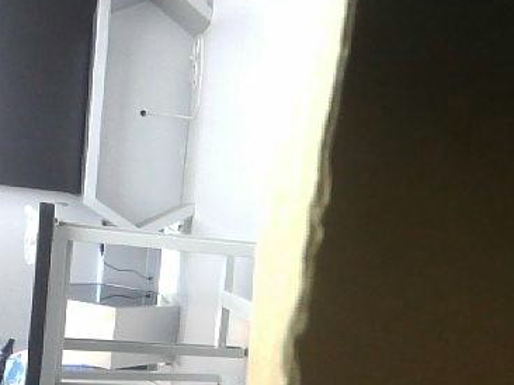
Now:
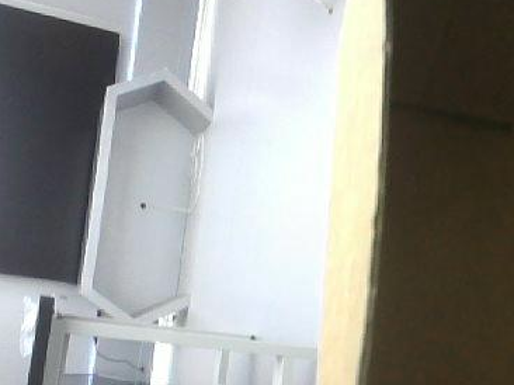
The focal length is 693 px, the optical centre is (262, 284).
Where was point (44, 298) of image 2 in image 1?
[44, 205]
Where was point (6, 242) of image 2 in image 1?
[6, 152]
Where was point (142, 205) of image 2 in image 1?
[142, 113]
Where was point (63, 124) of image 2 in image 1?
[57, 26]
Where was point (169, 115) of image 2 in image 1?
[166, 16]
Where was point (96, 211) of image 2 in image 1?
[95, 118]
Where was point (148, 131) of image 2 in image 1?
[145, 32]
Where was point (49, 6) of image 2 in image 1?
out of view
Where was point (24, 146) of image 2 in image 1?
[18, 51]
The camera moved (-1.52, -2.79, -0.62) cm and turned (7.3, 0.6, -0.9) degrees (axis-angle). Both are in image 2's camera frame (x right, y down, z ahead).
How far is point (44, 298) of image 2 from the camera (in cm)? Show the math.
Match in image 1: (44, 205)
Lens distortion: small
Corrected for the turn = (44, 205) rotated by (-7.3, -0.6, 0.9) degrees = (38, 290)
Shift in y = 290 - 298 = -8 px, too small to triangulate
Estimated depth: about 219.4 cm
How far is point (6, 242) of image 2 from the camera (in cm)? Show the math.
Match in image 1: (6, 152)
Lens distortion: small
Corrected for the turn = (6, 152) rotated by (-7.3, -0.6, 0.9) degrees = (3, 237)
Shift in y = 237 - 242 = -5 px, too small to triangulate
Estimated depth: about 460.9 cm
